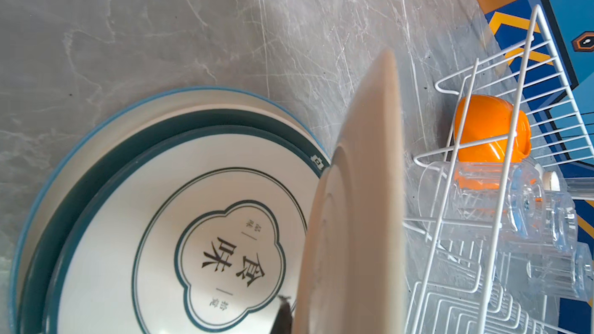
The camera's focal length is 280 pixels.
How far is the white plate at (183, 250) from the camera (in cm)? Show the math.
True size ≈ 12.7 cm
Edge pixels: (62, 252), (276, 294)
Size in the image = sqrt((276 - 62)^2 + (294 - 252)^2) = 218 px
Distance from the camera = focal length * true size / size in the image = 280 * 12.7 / 218 = 16.3 cm
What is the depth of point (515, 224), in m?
0.246
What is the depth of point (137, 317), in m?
0.152
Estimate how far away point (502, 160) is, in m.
0.338
